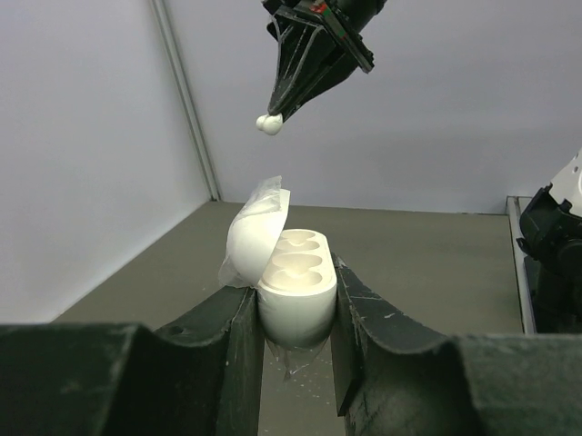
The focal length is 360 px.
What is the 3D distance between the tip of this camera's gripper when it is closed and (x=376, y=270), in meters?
0.46

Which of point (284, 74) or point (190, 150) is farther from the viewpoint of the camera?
point (190, 150)

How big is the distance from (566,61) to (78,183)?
87.6cm

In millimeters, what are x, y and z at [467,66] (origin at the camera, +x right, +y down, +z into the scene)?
(306, -270, 626)

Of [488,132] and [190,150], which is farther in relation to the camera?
[190,150]

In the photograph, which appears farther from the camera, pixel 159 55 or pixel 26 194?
pixel 159 55

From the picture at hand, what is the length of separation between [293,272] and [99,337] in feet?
0.26

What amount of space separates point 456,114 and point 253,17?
45.6cm

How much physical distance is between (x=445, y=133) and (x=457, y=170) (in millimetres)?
81

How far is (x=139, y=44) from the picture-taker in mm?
768

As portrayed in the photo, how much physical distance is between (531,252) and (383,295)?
204 millimetres

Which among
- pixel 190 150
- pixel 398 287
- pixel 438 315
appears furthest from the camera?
pixel 190 150

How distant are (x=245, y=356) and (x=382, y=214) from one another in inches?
27.10

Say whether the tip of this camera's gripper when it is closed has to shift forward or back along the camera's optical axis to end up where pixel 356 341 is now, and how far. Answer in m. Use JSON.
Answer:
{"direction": "back", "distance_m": 0.082}

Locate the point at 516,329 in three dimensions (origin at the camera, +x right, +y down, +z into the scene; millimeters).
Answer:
(275, 138, 437)

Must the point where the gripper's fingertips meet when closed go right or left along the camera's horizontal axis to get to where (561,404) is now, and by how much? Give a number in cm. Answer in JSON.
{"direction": "right", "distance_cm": 2.2}

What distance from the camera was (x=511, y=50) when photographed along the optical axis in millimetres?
590

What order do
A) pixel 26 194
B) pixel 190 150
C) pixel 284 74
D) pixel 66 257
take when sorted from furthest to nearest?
1. pixel 190 150
2. pixel 66 257
3. pixel 26 194
4. pixel 284 74

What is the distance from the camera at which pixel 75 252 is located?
66.9 cm

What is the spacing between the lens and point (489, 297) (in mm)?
491

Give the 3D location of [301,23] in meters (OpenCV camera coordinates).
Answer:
(0.005, -0.167, 0.301)

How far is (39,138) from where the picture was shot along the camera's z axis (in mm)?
600

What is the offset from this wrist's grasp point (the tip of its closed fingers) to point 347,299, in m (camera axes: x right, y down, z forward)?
(0.013, 0.003, -0.053)

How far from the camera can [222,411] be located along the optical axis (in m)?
0.07

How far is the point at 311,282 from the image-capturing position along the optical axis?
103mm

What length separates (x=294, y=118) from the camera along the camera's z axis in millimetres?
811

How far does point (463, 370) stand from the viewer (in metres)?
0.03
